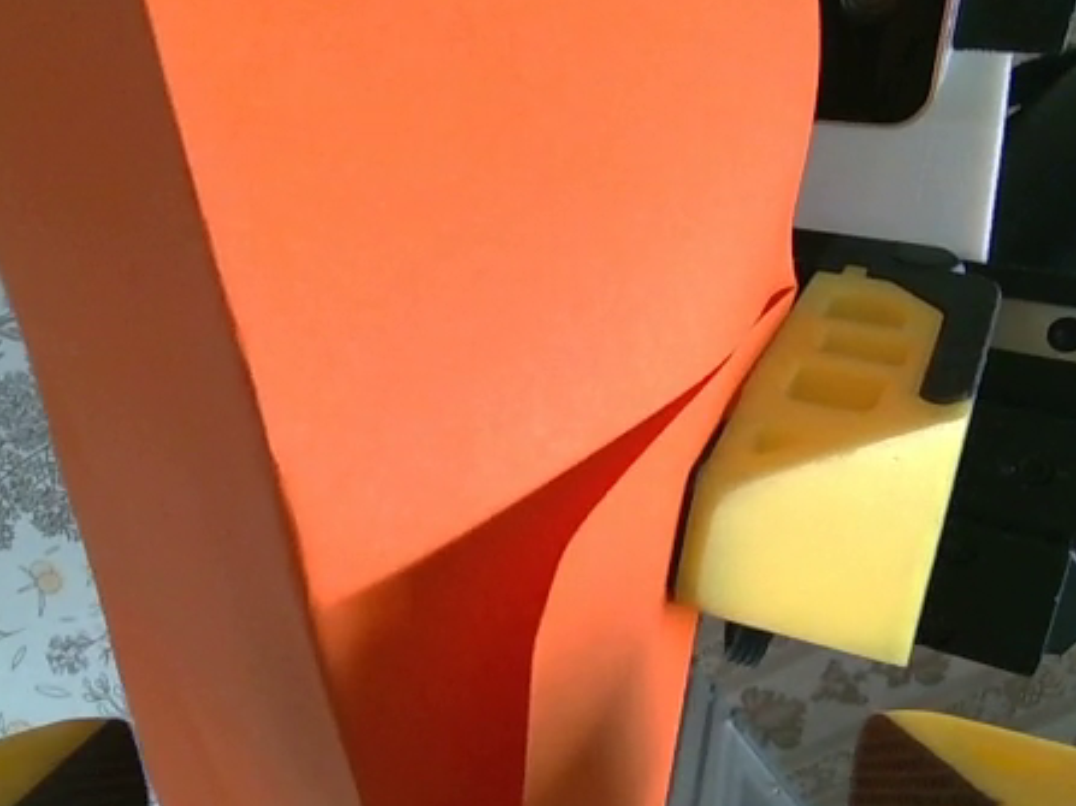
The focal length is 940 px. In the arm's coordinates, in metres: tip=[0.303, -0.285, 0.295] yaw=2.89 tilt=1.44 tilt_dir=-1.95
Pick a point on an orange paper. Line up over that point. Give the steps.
Orange paper: pixel (379, 155)
Going straight down, the gripper lands at: (498, 758)
Error right in the picture ≈ -0.049 m
Error up in the picture ≈ 0.004 m
Picture right, in the arm's axes = (cos(yaw), sin(yaw)) = (cos(2.89), sin(2.89)) = (-0.969, 0.249)
Picture up, in the arm's axes = (-sin(yaw), cos(yaw)) = (-0.249, -0.969)
Move = error right × picture right + error up × picture up = -0.049 × (-0.969, 0.249) + 0.004 × (-0.249, -0.969) = (0.046, -0.016) m
New position = tip + move = (0.303, -0.285) + (0.046, -0.016) = (0.349, -0.301) m
Distance to move = √(0.046² + (-0.016)²) = 0.049 m
Lined up before moving (within 0.02 m)? 0.049 ≥ 0.02, so no
